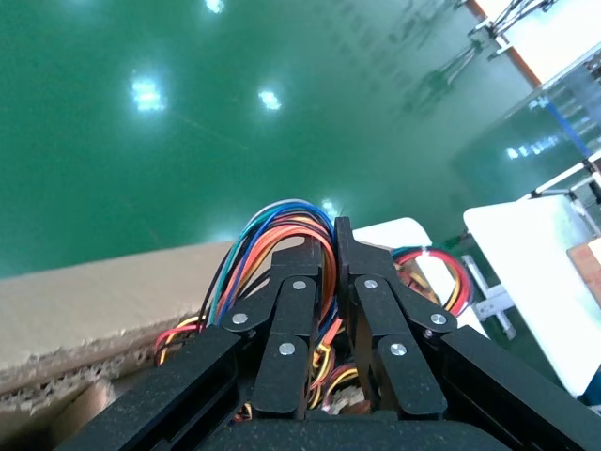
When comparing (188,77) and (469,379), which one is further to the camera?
(188,77)

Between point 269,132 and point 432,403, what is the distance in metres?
1.946

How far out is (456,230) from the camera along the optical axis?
8.850 ft

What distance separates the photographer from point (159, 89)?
5.390 feet

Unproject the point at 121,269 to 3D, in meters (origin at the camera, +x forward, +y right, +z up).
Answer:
(0.293, -0.128, -0.031)

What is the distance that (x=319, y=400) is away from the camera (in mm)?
267

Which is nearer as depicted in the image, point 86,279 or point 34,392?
point 34,392

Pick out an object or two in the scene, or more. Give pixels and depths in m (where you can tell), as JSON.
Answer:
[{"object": "carton wall", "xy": [29, 319], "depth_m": 0.211}, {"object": "wires", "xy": [280, 225]}]

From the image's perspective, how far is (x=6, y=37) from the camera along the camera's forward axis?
135.3 centimetres

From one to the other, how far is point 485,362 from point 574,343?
1.452 m

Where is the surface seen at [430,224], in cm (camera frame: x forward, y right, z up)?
(254.5, 81.4, 0.9)

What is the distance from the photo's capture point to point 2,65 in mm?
1308

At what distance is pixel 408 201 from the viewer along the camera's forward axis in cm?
250.7

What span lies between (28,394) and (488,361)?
0.195m

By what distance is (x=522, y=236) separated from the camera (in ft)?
4.701

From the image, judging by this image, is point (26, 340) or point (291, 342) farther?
point (26, 340)

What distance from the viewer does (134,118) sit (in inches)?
59.77

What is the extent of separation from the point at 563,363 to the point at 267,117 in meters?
1.549
